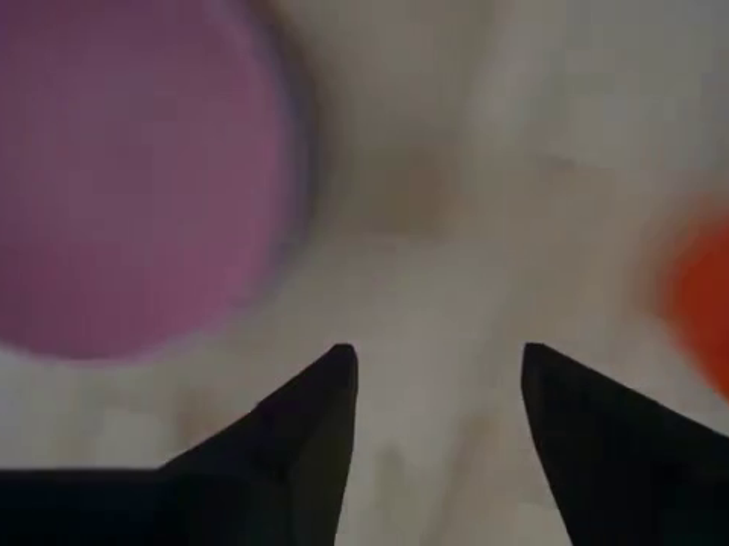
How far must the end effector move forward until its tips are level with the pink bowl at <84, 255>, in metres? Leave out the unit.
0.095
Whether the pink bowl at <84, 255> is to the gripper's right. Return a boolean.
false
